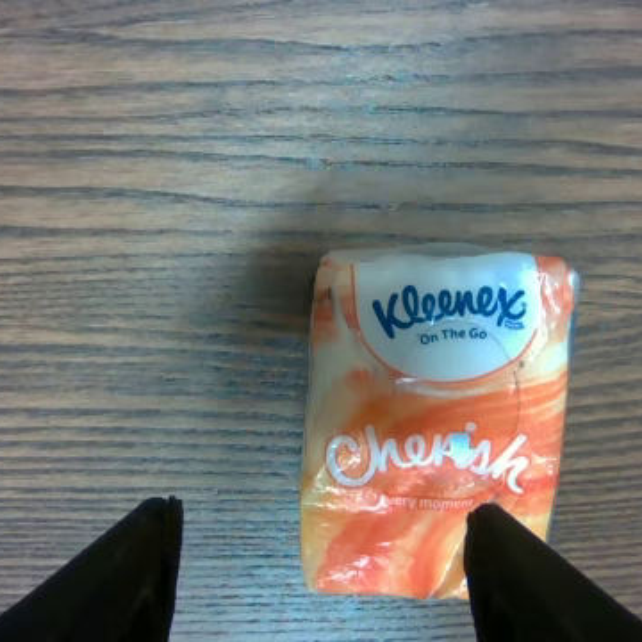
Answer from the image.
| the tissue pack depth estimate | 116 mm |
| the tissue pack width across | 52 mm |
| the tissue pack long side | 75 mm |
